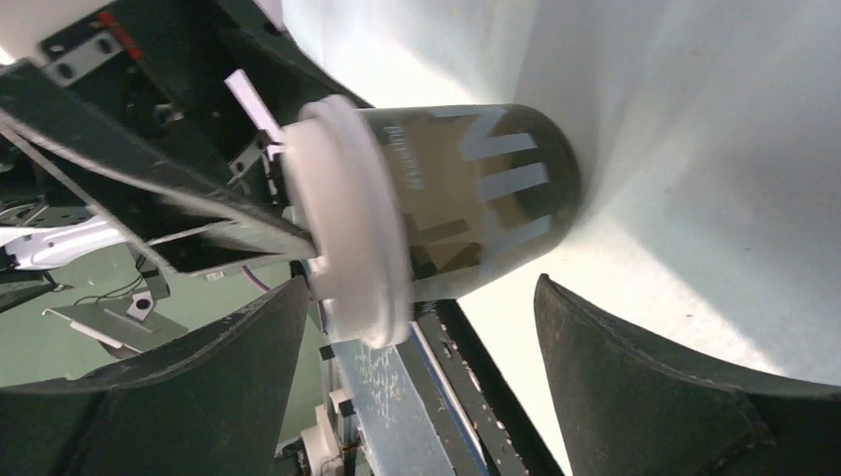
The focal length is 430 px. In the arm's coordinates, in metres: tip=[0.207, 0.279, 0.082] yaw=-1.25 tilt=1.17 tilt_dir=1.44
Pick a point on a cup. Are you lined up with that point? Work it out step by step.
Cup: pixel (476, 188)
Spot straight below the gripper: (532, 256)
Offset right in the picture ≈ 0.005 m (measured parallel to the ground, though from here the point appears left of the landing spot)
Offset up in the picture ≈ 0.034 m
Picture right, in the arm's axes = (cos(yaw), sin(yaw)) = (cos(-1.25), sin(-1.25)) = (0.315, -0.949)
Picture up, in the arm's axes = (-sin(yaw), cos(yaw)) = (0.949, 0.315)
Move = offset right × picture right + offset up × picture up = 0.005 × (0.315, -0.949) + 0.034 × (0.949, 0.315) = (0.034, 0.006) m
Target = tip + move = (0.207, 0.279) + (0.034, 0.006) = (0.241, 0.285) m
Length of the move = √(0.034² + 0.006²) = 0.035 m
Lined up (within 0.02 m)? 0.035 ≥ 0.02, so no
